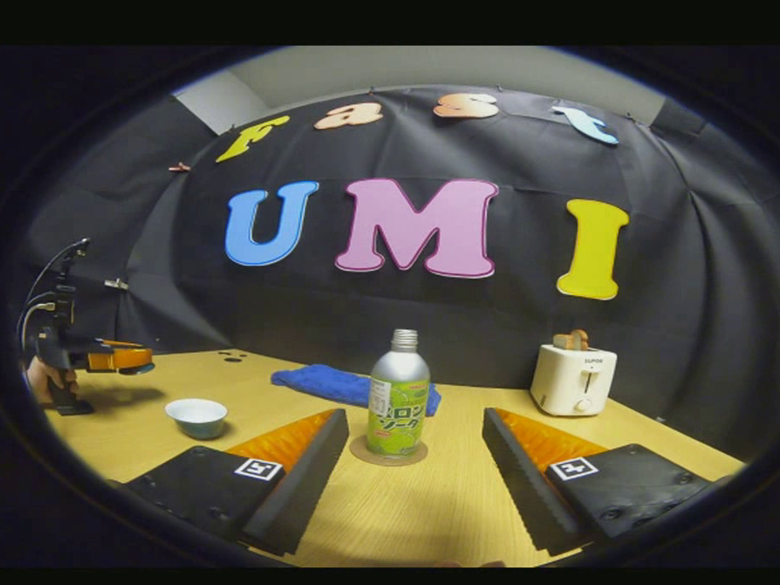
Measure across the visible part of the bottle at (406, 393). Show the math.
Physical size ~ 6.3 cm
Endpoints: (370, 391), (428, 395)
Apparent size = sqrt((428 - 370)**2 + (395 - 391)**2) = 58 px
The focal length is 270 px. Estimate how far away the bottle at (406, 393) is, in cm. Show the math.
Depth = focal length * physical size / apparent size = 270 * 6.3 / 58 = 29.3 cm
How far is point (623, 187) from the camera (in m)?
0.49
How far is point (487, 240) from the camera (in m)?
0.58
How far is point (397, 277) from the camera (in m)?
0.62
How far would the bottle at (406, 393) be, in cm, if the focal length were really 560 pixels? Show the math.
Depth = focal length * physical size / apparent size = 560 * 6.3 / 58 = 60.8 cm
